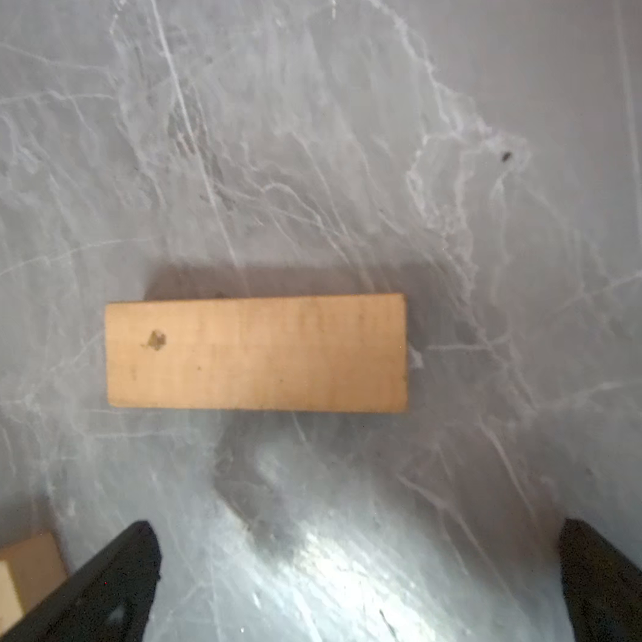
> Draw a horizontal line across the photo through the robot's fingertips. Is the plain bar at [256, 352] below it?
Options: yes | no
no
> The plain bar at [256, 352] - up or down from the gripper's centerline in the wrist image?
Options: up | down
up
